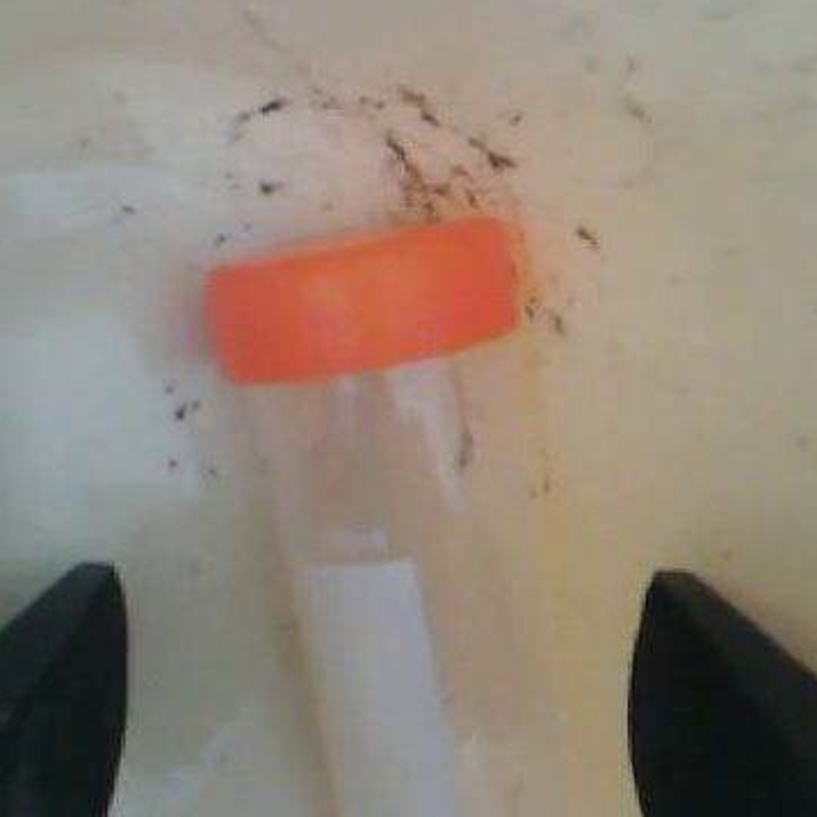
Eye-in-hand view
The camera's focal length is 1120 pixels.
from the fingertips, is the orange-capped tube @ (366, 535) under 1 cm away No
